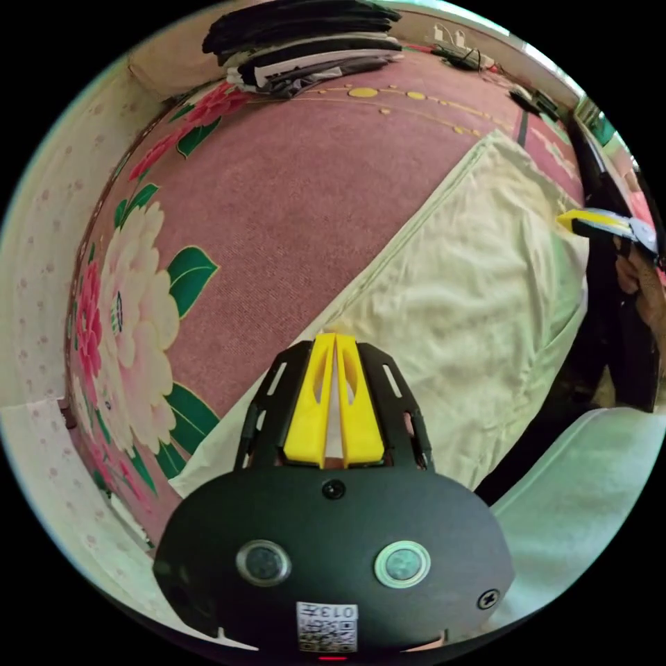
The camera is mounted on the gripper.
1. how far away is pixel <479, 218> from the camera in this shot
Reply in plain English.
In camera coordinates, pixel <479, 218> has a depth of 15.0 centimeters.
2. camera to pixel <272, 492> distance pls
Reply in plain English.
Looking through the camera, pixel <272, 492> is about 4.4 centimeters away.
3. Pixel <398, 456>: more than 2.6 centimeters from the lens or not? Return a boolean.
true
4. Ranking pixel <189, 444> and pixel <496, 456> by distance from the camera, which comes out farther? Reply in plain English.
Out of pixel <189, 444> and pixel <496, 456>, the one further from the camera is pixel <189, 444>.
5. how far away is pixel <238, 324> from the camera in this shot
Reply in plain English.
From the viewpoint of this photo, pixel <238, 324> is 19.1 centimeters away.
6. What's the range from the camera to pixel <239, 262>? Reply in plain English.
Pixel <239, 262> sits 19.0 centimeters from the camera.
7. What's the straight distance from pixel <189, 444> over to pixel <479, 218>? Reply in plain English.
The real-world distance between pixel <189, 444> and pixel <479, 218> is approximately 46.9 centimeters.
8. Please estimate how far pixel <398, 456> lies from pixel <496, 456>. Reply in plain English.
Taking depth into account, pixel <398, 456> and pixel <496, 456> are 19.1 centimeters apart.
